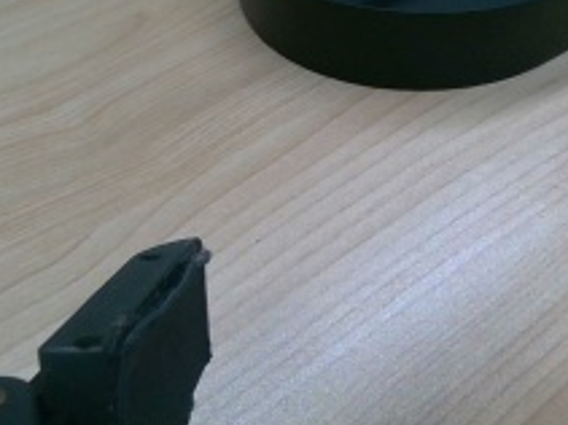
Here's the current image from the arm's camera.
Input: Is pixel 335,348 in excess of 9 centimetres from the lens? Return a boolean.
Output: true
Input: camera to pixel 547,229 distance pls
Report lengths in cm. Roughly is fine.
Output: 16 centimetres
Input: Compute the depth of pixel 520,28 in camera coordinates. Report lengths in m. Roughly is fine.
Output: 0.19 metres
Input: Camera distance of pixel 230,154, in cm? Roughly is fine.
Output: 20 centimetres
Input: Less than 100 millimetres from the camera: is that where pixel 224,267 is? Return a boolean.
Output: false
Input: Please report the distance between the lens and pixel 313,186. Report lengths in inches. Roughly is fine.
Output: 7 inches
